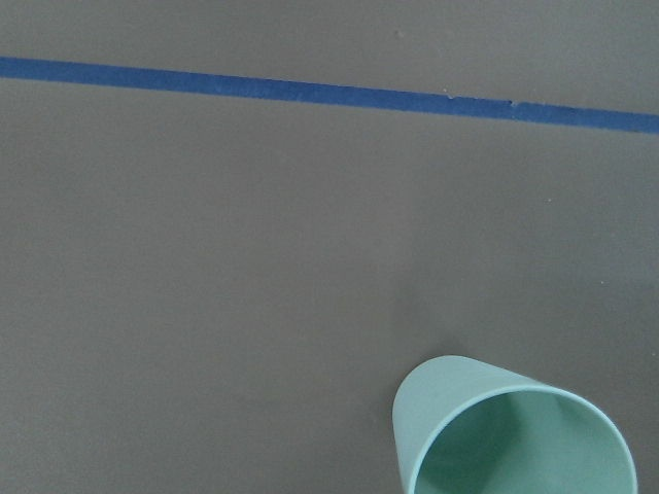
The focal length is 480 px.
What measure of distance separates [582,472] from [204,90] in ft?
0.749

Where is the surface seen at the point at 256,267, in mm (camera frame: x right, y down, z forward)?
(-35, 9, 231)

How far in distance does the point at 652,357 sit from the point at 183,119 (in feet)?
0.854

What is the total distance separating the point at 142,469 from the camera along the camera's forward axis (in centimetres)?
23.1

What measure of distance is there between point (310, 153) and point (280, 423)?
0.132m

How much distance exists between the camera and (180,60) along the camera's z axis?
0.227 m

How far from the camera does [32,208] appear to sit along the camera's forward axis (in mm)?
225

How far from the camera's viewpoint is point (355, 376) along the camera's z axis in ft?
0.768

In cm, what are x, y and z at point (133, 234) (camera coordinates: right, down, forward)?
(-9.3, -0.7, 22.7)

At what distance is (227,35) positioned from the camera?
228 millimetres

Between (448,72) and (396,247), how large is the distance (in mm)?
89

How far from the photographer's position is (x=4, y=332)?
8.89 inches

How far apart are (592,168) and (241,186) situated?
0.173m

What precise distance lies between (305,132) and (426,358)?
125 mm

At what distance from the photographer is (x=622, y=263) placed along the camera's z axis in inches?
9.40

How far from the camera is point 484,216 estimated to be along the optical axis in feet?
0.770

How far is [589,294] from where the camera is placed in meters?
0.238

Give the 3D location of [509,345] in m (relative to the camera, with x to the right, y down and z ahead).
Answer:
(0.089, 0.048, 0.237)
